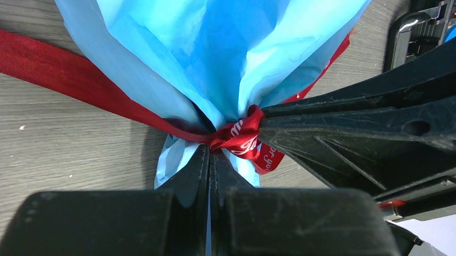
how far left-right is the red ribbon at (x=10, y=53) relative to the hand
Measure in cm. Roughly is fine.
Close to 10cm left.
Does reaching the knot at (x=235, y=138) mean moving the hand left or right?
Looks like right.
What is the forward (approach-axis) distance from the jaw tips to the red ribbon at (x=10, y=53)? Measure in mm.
Approximately 24mm.
